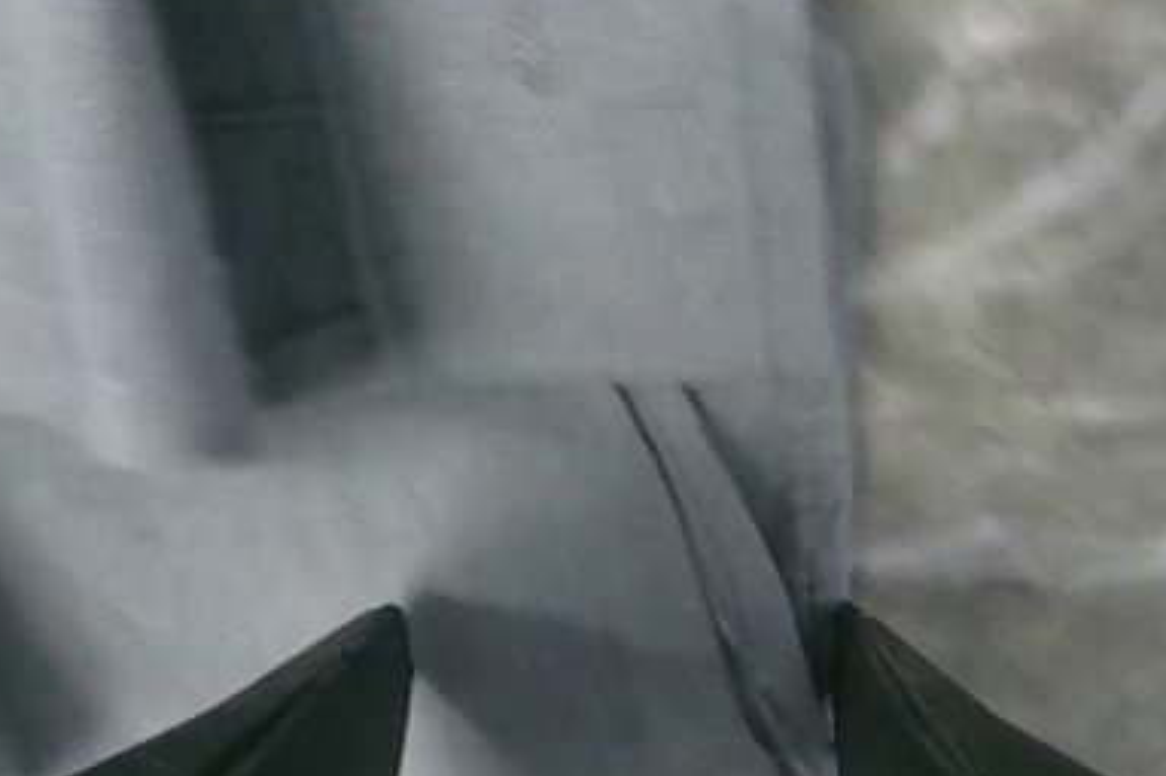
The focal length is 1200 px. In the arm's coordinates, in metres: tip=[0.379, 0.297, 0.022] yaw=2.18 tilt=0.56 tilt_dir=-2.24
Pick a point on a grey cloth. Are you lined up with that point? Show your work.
Grey cloth: at (284, 178)
Going straight down, the gripper lands at: (624, 621)
Gap right in the picture: about -0.037 m
Gap up in the picture: about 0.055 m
Picture right, in the arm's axes = (cos(yaw), sin(yaw)) = (cos(2.18), sin(2.18)) = (-0.572, 0.820)
Picture up, in the arm's axes = (-sin(yaw), cos(yaw)) = (-0.820, -0.572)
Move = gap right * picture right + gap up * picture up = -0.037 * (-0.572, 0.820) + 0.055 * (-0.820, -0.572) = (-0.024, -0.062) m
New position = tip + move = (0.379, 0.297) + (-0.024, -0.062) = (0.355, 0.235) m
Distance to move = sqrt((-0.024)^2 + (-0.062)^2) = 0.066 m
Lined up (within 0.02 m)? 0.066 >= 0.02, so no
